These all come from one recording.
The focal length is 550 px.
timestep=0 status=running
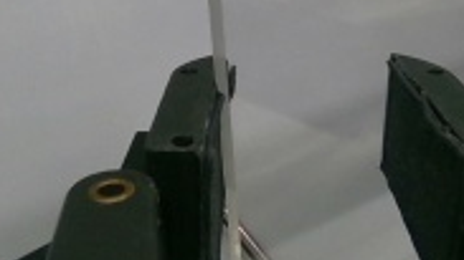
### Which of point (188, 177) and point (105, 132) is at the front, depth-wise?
point (188, 177)

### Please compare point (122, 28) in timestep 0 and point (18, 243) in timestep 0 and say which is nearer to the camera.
point (18, 243) in timestep 0

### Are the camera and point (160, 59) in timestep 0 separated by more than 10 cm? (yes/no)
yes

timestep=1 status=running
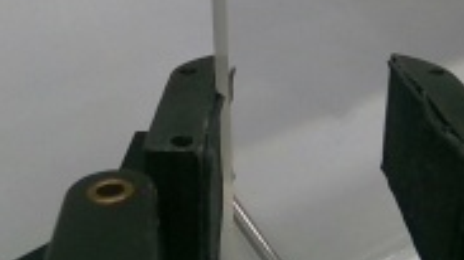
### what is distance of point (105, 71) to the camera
18.6 cm

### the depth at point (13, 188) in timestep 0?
16.4 cm

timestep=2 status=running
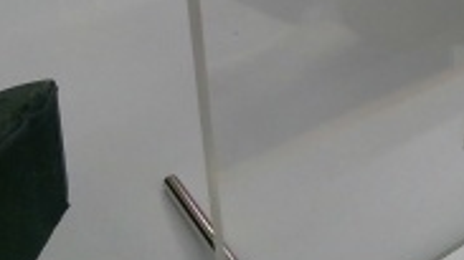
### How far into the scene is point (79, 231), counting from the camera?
18.5 cm

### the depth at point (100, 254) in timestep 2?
18.1 cm

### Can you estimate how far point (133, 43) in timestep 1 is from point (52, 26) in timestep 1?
2.9 cm

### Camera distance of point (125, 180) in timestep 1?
7.5 cm

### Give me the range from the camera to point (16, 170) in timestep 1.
16.3 cm

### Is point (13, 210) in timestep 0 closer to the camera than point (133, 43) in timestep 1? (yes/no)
yes

